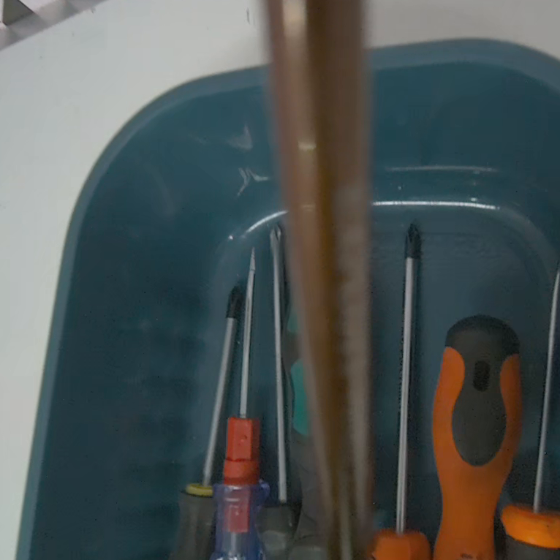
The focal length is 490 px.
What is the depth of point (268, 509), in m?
0.172
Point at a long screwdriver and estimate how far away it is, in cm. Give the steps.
Position in the image: (478, 380)
Edge pixels: (437, 468), (509, 468)
Size in pixels = 509 - 437 = 72 px
Physical size ≈ 2.0 cm
Distance from the camera = focal length × physical size / size in pixels = 490 × 2.0 / 72 = 13.6 cm
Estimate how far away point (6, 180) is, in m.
0.282
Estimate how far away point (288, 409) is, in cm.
18.5
